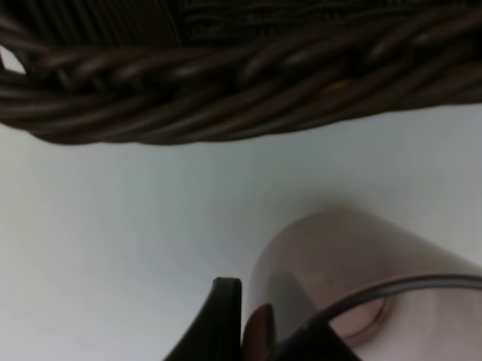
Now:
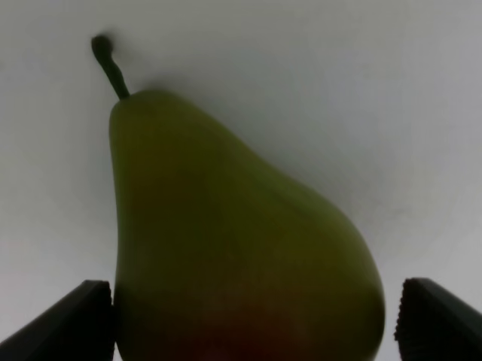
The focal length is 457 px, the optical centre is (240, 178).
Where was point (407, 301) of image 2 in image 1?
out of view
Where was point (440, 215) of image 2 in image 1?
out of view
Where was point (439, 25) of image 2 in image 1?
out of view
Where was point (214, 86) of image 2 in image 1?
out of view
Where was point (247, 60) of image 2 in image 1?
out of view
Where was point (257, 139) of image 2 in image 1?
out of view
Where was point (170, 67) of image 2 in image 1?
out of view
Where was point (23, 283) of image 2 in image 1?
out of view
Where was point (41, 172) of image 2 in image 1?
out of view
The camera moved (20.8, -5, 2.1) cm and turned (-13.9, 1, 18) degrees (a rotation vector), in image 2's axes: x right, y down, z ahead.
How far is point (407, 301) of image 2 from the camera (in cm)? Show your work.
Match in image 1: out of view, so can't triangulate
Estimated depth: about 10.9 cm
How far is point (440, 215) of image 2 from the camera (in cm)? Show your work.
Match in image 1: out of view, so can't triangulate
Estimated depth: about 15.5 cm
